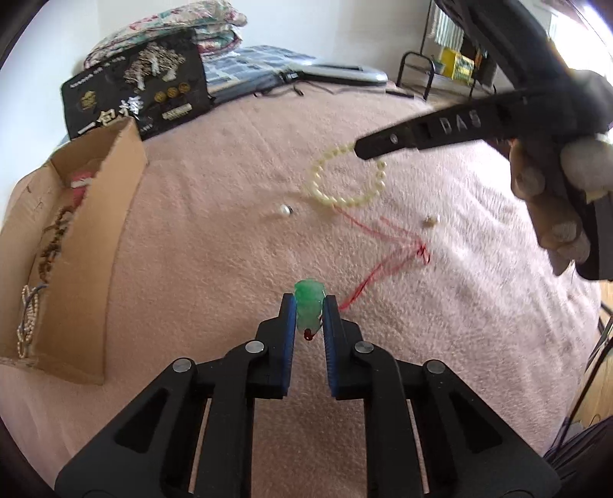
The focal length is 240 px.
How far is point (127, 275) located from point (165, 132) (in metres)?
0.241

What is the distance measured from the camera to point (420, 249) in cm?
16.6

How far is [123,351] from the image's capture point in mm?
105

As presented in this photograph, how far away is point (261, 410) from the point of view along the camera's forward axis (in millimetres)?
98

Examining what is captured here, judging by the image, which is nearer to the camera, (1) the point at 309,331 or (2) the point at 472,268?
(1) the point at 309,331

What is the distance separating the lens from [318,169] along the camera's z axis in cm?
21.7

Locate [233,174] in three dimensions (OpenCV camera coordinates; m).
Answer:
(-0.068, -0.062, 0.208)

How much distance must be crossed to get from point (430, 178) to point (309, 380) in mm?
225

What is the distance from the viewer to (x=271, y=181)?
204mm

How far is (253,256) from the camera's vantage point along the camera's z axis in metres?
0.155

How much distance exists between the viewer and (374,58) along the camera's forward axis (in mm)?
1482

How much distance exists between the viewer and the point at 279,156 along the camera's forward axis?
0.229 m

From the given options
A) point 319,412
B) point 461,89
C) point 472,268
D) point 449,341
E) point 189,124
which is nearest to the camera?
point 319,412

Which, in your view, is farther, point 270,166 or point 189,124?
point 189,124

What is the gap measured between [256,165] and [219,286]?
12.9cm

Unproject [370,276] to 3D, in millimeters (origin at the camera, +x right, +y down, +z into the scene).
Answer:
(42, 23, 150)

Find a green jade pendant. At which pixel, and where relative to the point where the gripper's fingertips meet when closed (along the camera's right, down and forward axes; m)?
(308, 302), offset (0.001, -0.004, -0.013)

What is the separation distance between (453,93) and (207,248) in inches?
113.18
